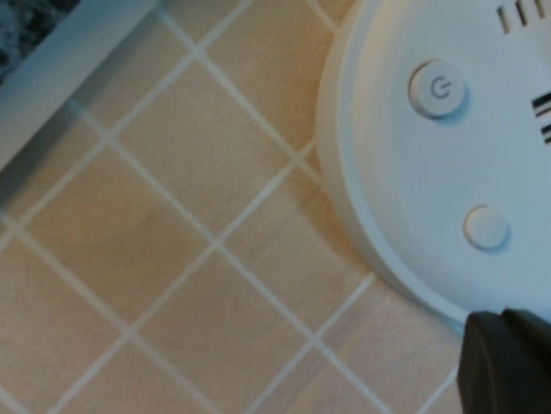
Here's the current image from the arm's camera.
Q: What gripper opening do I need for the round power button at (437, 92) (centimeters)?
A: It measures about 1.7 cm.
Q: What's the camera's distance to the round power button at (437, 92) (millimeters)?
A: It's about 147 mm away.
